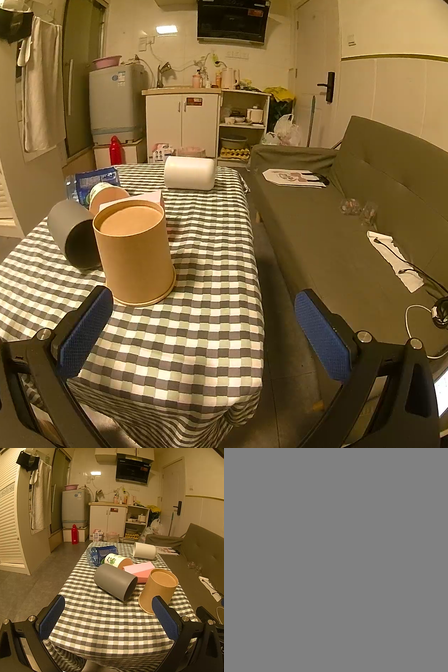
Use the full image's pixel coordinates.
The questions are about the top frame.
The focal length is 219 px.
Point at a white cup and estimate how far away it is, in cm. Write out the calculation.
Position in the image: (189, 173)
Opposite edges: (164, 170), (215, 173)
Size in pixels = sqrt((215 - 164)^2 + (173 - 170)^2) = 51 px
Actual size ≈ 10.5 cm
Depth = focal length * actual size / size in pixels = 219 * 10.5 / 51 = 45.1 cm
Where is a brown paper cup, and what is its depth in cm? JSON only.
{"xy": [133, 253], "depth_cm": 18.6}
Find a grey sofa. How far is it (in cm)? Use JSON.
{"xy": [323, 229], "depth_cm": 71.2}
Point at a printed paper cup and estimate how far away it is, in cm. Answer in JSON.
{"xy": [106, 195], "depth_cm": 30.9}
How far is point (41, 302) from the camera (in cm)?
19.5
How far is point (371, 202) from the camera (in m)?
0.763
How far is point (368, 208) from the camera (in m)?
0.758
